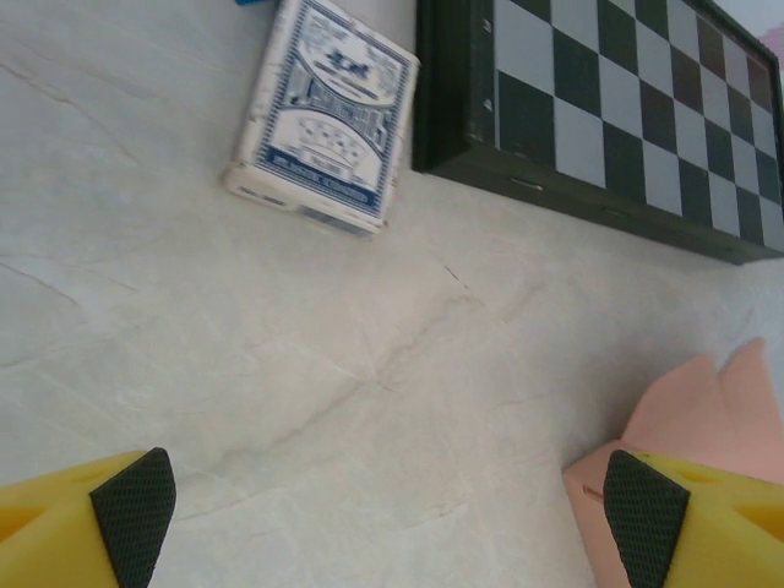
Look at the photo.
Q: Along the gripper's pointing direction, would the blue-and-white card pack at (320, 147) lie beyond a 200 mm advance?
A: No.
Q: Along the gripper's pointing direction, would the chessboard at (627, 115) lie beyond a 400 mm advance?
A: No.
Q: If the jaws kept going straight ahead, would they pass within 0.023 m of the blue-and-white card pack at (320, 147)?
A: No.
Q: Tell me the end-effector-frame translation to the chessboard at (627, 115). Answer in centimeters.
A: 14.1 to the right, 4.5 up, 22.7 forward
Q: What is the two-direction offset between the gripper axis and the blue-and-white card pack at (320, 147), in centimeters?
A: 2.6 to the left, 4.2 up
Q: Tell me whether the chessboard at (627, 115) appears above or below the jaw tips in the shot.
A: Above.
